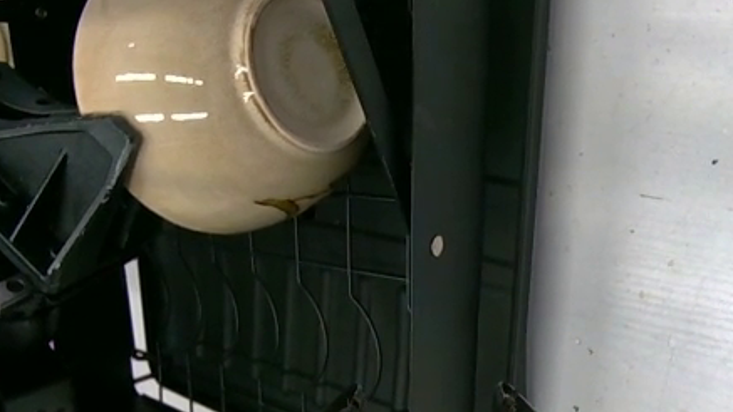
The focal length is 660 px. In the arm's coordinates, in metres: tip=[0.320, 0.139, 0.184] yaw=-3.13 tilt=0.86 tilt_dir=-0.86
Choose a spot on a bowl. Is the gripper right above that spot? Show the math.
Bowl: pixel (223, 74)
Spot straight below the gripper: (675, 261)
Error right in the picture ≈ -0.111 m
Error up in the picture ≈ 0.073 m
Picture right, in the arm's axes = (cos(yaw), sin(yaw)) = (cos(-3.13), sin(-3.13)) = (-1.000, -0.012)
Picture up, in the arm's axes = (-sin(yaw), cos(yaw)) = (0.012, -1.000)
Move = error right · picture right + error up · picture up = -0.111 · (-1.000, -0.012) + 0.073 · (0.012, -1.000) = (0.112, -0.072) m
Target = tip + move = (0.320, 0.139) + (0.112, -0.072) = (0.432, 0.067) m
Distance to move = √(0.112² + (-0.072)²) = 0.133 m
Lined up (within 0.02 m)? 0.133 ≥ 0.02, so no
